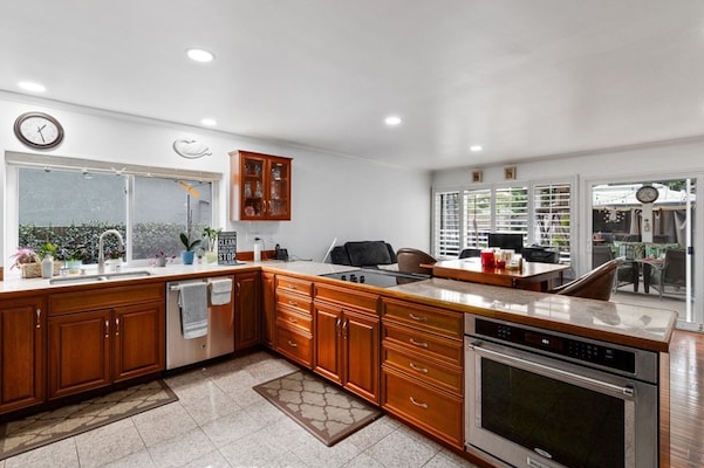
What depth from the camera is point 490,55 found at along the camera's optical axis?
221 centimetres

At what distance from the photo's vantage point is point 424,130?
3.98 meters

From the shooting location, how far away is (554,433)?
1.61m

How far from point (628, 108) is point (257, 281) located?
3877 mm

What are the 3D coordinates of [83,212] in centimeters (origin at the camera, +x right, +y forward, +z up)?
(-255, 324, 21)

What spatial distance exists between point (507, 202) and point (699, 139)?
242 centimetres

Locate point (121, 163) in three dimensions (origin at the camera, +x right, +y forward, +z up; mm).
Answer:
(-2231, 3305, 685)

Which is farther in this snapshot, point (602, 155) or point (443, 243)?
point (443, 243)

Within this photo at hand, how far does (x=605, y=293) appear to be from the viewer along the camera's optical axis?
2348 millimetres

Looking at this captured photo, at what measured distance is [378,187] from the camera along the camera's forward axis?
5.97 meters

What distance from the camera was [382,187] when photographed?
604cm

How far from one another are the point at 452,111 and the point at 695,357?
11.5 feet

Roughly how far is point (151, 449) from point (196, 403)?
1.79ft

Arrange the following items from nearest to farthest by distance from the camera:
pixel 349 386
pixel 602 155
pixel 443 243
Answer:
pixel 349 386 < pixel 602 155 < pixel 443 243

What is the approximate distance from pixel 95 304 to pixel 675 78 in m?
4.60

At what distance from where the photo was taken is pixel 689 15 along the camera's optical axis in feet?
5.92

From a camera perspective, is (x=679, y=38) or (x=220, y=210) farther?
(x=220, y=210)

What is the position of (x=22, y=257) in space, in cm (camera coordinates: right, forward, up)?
(-266, 275, -19)

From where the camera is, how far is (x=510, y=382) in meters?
1.75

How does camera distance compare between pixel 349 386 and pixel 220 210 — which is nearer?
pixel 349 386

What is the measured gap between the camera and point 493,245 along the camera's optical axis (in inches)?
229

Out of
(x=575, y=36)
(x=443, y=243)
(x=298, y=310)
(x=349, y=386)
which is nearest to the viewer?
(x=575, y=36)

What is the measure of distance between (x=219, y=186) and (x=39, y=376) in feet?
7.79
